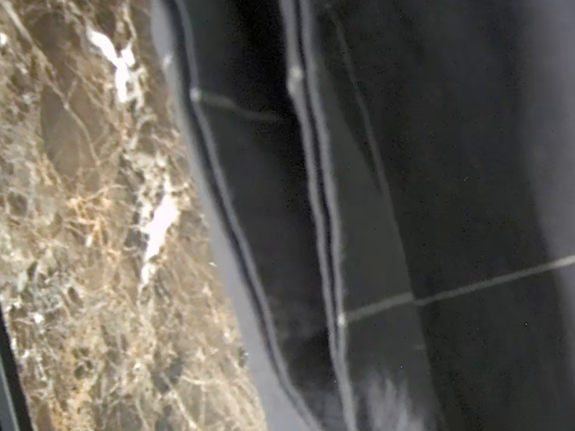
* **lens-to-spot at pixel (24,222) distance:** 21 centimeters
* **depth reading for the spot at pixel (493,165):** 10 centimeters
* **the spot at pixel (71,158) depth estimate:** 20 centimeters
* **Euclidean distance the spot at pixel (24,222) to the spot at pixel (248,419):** 11 centimeters
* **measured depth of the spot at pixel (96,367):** 19 centimeters
